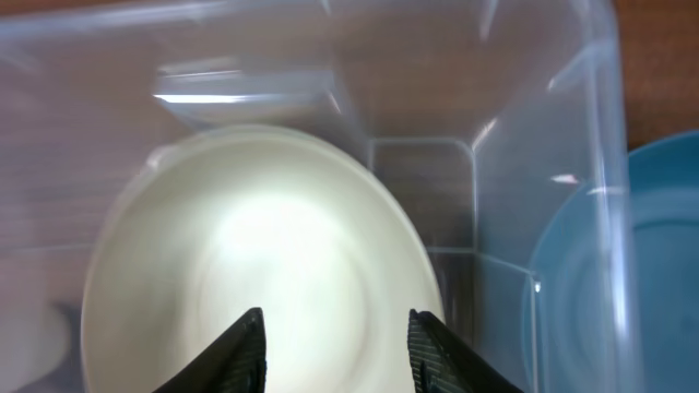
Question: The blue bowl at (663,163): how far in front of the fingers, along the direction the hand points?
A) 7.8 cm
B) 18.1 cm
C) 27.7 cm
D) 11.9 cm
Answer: D

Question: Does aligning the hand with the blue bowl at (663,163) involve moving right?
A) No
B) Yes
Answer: B

